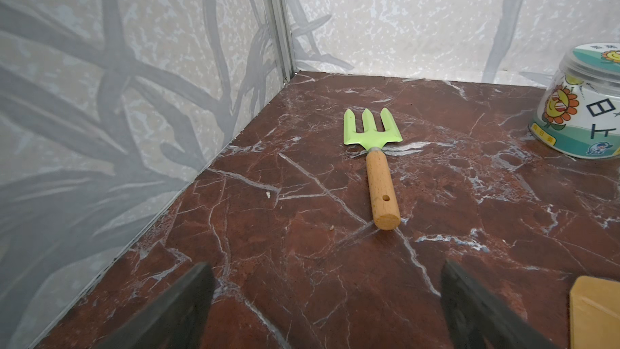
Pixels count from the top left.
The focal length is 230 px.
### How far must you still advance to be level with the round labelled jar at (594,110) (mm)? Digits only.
143

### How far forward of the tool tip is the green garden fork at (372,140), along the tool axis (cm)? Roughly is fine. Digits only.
18

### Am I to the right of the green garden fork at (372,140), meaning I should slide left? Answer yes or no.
No.

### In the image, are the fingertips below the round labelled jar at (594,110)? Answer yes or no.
Yes.

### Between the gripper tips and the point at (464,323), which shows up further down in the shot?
The point at (464,323).

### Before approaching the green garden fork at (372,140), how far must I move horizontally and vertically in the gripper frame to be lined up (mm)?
right: 57; down: 32

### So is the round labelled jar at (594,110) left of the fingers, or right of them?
right

